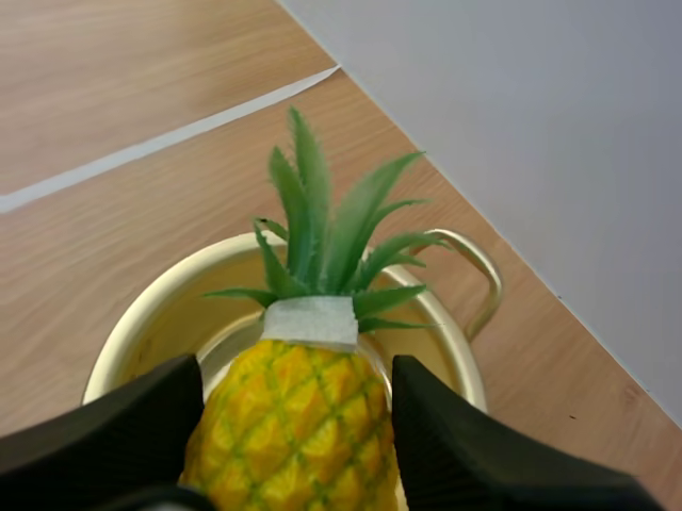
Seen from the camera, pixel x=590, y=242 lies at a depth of 10 in.
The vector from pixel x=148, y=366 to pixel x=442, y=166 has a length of 10 in.
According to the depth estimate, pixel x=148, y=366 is 7 in from the camera.
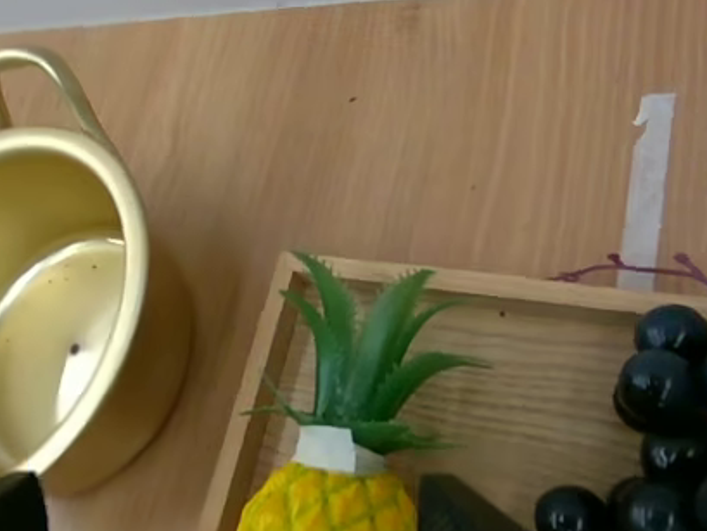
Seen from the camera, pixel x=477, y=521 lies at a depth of 4 in.
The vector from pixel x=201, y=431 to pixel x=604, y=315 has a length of 7 in.
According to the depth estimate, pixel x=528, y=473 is 9 in from the camera.
